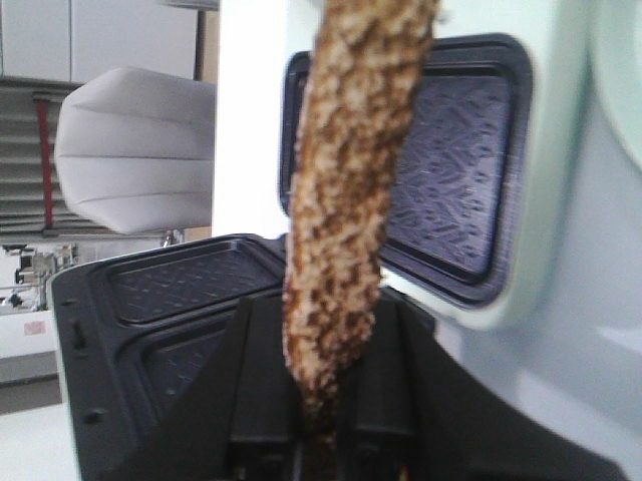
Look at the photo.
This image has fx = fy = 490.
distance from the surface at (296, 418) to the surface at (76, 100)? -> 1591 mm
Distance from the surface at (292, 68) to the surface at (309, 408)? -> 361 mm
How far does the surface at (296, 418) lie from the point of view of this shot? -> 80 mm
